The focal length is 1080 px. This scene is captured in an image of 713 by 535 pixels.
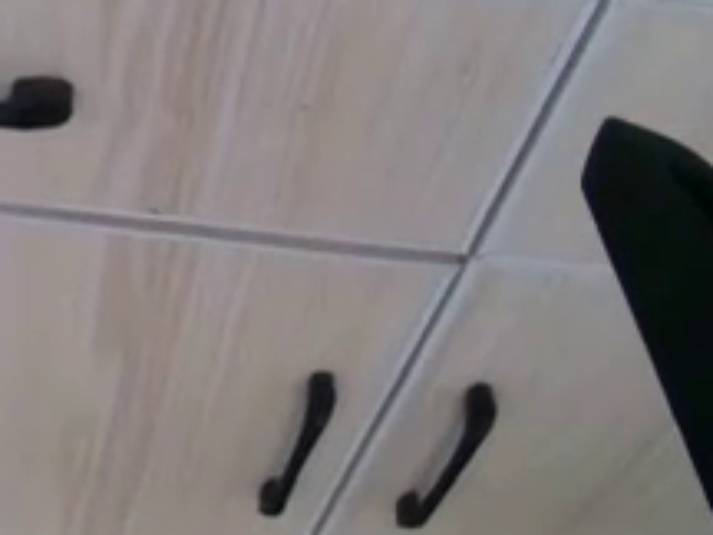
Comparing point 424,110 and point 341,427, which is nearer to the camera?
point 424,110

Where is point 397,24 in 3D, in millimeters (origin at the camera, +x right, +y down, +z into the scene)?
(12, -74, 349)

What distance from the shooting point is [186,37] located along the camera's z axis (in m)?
0.347

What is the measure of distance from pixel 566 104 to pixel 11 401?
29.3 cm

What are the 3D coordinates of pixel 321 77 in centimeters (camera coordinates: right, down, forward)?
(-1.1, -6.1, 36.5)

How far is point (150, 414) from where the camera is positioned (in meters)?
0.530

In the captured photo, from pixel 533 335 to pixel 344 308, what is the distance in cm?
7.9

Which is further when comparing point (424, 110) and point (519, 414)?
point (519, 414)

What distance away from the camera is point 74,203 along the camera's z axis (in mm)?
405

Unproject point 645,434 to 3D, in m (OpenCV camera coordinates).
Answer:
(0.127, 0.075, 0.557)

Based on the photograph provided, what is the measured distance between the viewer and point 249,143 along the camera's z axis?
38.6 centimetres

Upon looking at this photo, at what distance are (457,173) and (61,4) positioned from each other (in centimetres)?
15.2

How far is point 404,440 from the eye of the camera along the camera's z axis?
55.4cm

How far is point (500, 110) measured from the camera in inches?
15.07

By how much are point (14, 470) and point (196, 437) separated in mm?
107

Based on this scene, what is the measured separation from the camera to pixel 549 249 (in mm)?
443

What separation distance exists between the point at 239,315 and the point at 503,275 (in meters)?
0.105

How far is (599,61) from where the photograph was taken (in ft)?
1.208

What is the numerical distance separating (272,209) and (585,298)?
0.440 ft

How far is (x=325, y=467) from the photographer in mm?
570
